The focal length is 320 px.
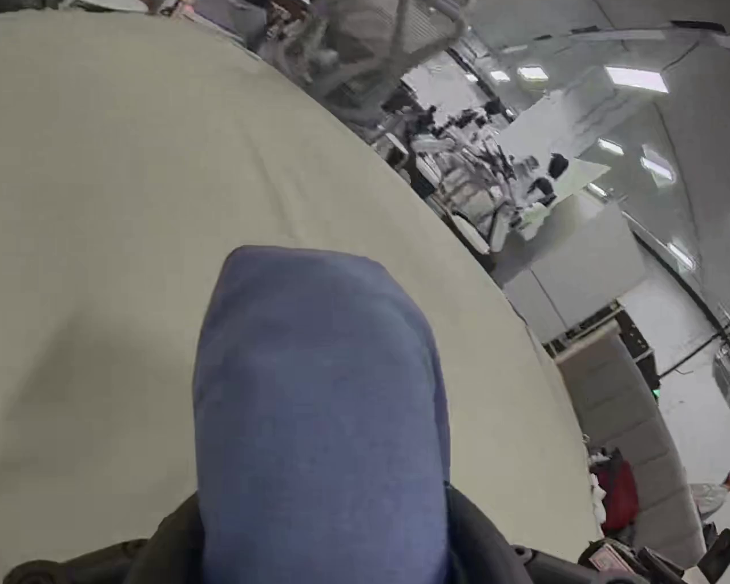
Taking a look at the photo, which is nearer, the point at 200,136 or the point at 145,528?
the point at 145,528

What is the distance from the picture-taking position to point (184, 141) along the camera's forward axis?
0.943 ft

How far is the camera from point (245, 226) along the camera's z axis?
0.907 ft

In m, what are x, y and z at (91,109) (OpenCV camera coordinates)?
(-0.255, -0.190, 0.208)

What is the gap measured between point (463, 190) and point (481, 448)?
3921 mm

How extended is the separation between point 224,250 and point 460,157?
3992 mm

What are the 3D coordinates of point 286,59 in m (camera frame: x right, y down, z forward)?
(-0.253, -0.841, 0.960)

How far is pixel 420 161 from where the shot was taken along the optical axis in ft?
11.604

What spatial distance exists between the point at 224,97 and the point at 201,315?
43.0 centimetres

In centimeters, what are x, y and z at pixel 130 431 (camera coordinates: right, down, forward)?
(-11.0, 6.4, 11.6)

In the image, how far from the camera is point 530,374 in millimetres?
810

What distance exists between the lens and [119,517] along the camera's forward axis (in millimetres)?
87

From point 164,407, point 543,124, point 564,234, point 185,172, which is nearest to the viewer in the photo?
point 164,407

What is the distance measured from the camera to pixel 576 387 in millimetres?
1234

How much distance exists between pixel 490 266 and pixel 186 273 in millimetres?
3205

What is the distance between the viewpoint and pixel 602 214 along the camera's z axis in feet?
8.758

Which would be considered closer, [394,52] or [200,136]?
[200,136]

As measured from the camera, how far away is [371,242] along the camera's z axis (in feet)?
1.546

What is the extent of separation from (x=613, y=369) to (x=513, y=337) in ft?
2.367

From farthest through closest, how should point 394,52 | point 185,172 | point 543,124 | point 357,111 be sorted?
point 543,124
point 357,111
point 394,52
point 185,172

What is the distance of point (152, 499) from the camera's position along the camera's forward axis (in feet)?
0.340

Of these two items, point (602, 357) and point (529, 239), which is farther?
point (529, 239)

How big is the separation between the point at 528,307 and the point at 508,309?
2.589 metres
